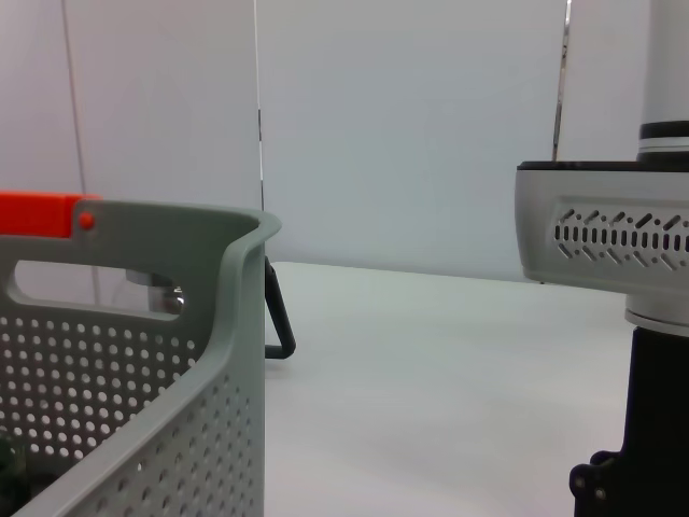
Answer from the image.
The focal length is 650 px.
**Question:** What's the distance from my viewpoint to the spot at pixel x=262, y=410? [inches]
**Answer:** The depth is 12.0 in.

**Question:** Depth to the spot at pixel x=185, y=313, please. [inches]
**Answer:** The depth is 13.7 in.

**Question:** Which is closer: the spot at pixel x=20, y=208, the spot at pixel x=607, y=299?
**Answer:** The spot at pixel x=20, y=208.

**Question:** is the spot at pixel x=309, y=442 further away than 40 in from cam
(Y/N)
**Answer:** N

